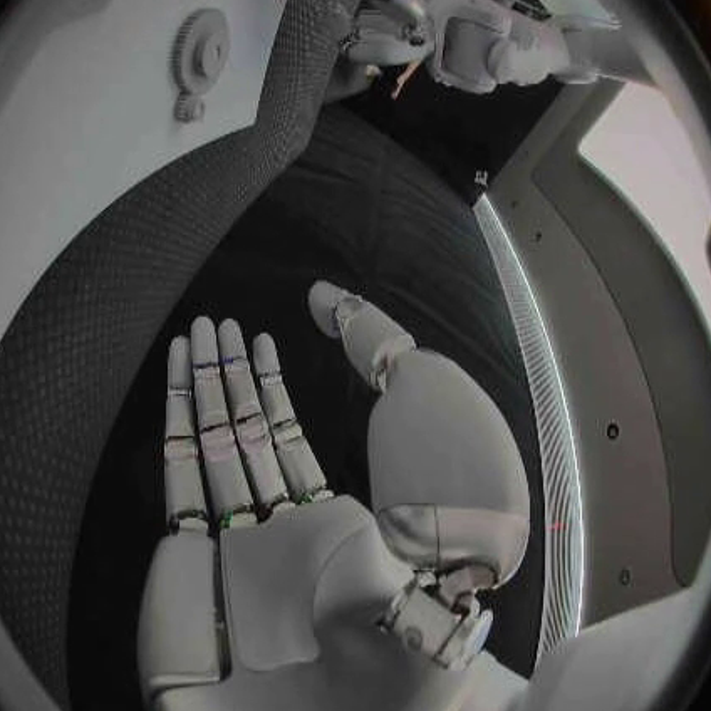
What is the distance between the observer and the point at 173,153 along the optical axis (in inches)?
5.04

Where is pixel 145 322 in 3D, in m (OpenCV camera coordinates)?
(-0.230, -0.032, 0.181)

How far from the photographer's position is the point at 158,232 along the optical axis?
157 mm

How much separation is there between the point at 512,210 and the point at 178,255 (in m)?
2.620

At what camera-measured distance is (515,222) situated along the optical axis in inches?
69.28

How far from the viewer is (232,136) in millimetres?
209

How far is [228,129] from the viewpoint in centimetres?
19.3

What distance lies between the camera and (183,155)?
5.61 inches

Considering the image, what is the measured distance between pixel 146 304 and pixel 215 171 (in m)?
0.154

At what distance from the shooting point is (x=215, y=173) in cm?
21.6

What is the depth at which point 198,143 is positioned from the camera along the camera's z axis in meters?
0.155

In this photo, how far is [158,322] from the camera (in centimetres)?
21.0

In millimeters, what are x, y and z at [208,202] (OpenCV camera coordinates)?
(-186, -164, 231)

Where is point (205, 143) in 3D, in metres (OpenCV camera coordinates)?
(-0.152, -0.183, 0.165)
